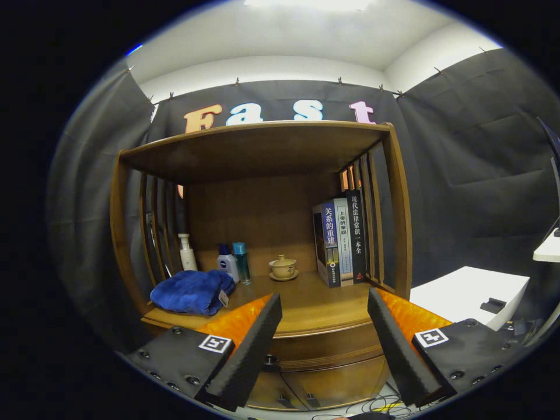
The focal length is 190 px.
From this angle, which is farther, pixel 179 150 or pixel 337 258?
pixel 337 258

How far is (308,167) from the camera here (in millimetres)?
569

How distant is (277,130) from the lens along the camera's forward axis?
0.317 m

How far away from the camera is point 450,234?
2.693ft

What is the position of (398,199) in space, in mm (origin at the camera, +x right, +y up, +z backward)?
(204, 23, -285)

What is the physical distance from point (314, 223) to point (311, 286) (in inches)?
8.90

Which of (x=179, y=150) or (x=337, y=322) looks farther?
(x=179, y=150)

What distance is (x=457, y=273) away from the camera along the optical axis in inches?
20.49

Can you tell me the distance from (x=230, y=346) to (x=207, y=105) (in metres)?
1.342

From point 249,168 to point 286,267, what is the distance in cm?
34.5

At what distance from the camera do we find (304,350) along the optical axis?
0.254m

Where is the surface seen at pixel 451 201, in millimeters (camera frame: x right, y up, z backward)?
(1038, 77, -827)

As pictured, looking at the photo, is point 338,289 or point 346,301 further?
point 338,289

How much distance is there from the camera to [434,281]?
1.755ft

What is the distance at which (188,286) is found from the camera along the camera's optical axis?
1.250 feet

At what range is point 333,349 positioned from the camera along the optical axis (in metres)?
0.256

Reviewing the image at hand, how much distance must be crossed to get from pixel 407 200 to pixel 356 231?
196 millimetres

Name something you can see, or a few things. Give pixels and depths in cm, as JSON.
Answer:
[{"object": "lidded ceramic teacup", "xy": [283, 267], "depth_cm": 53.5}, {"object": "crumpled blue towel", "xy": [192, 291], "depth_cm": 35.2}, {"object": "brown wooden tabletop", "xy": [317, 303], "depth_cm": 36.6}]
